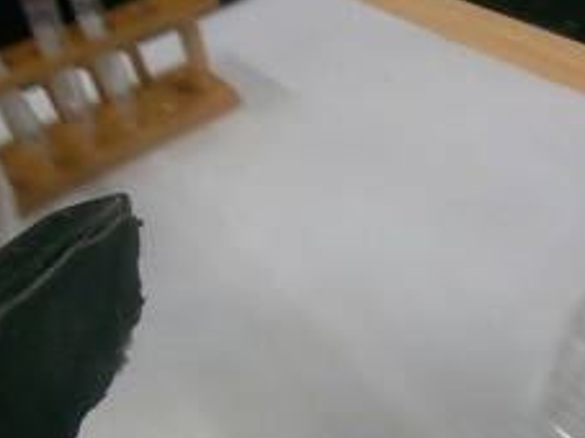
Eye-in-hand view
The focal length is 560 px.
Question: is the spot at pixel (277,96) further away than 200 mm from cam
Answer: yes

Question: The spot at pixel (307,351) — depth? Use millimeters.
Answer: 268 mm

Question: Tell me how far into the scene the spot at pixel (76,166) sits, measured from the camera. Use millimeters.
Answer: 369 mm

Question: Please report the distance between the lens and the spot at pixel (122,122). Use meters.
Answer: 0.396 m

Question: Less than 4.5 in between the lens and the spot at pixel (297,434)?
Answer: no

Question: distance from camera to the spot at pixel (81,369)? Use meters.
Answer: 0.075 m

